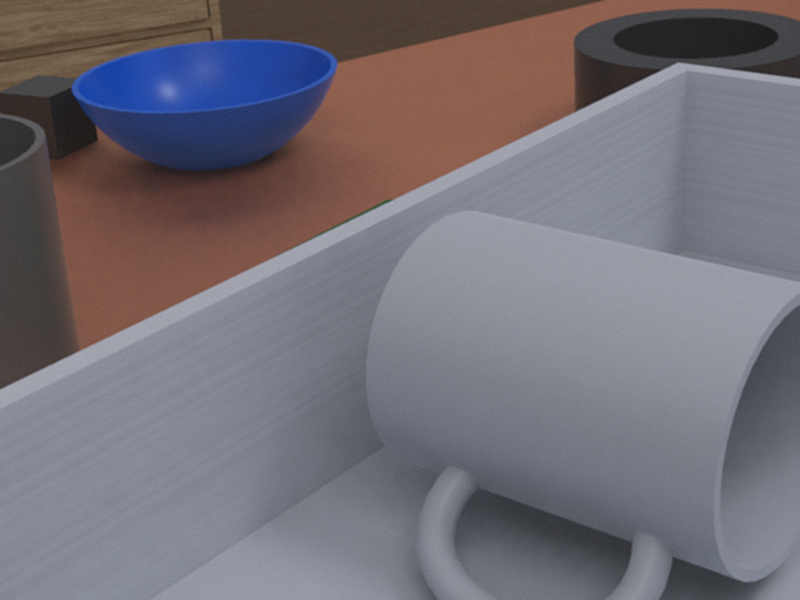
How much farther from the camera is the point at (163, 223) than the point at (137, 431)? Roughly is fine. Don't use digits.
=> Two hundred eighty-three millimetres
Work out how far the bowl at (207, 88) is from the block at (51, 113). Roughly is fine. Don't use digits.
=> Eighty-six millimetres
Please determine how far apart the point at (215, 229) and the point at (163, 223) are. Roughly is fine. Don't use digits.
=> Twenty-seven millimetres
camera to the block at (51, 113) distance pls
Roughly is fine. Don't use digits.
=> Seven hundred forty-six millimetres
